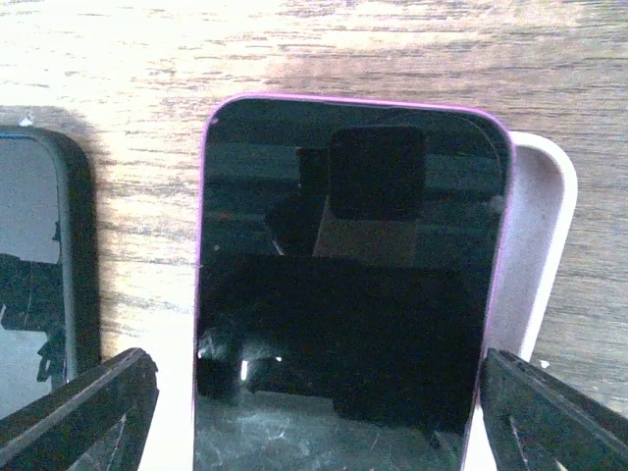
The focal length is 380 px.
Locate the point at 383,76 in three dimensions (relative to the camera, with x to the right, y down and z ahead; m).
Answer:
(0.019, -0.043, 0.103)

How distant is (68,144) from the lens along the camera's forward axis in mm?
116

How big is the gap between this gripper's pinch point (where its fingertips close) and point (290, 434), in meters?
0.017

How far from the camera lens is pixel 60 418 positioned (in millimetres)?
64

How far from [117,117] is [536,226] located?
12.6 cm

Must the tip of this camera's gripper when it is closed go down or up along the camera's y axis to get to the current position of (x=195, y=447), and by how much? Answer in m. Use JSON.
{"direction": "down", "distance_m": 0.021}

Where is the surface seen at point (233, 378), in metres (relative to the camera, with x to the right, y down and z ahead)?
(-0.020, 0.036, 0.095)

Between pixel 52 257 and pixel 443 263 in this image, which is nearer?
pixel 443 263

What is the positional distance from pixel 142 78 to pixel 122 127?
0.017 metres

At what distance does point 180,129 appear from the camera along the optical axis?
11.6 cm

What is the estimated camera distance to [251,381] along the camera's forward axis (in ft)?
0.311

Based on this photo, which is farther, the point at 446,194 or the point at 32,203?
the point at 32,203

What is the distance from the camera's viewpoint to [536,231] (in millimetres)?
99

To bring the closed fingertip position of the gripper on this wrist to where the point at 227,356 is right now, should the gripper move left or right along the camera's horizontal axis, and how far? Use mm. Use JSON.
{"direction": "left", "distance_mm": 23}

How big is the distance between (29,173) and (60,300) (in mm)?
40

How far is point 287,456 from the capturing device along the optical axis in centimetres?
9.7

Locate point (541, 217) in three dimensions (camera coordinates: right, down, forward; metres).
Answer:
(0.059, -0.005, 0.098)

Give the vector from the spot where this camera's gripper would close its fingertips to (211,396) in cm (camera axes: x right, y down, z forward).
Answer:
(-2.7, 0.7, 0.2)

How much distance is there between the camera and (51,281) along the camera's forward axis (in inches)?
4.66

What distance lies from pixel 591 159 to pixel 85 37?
0.490 feet

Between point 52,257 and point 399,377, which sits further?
point 52,257

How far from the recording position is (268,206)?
0.088 m

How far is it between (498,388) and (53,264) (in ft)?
0.428

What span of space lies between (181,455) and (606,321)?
137 millimetres

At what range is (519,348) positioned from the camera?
10.2 cm
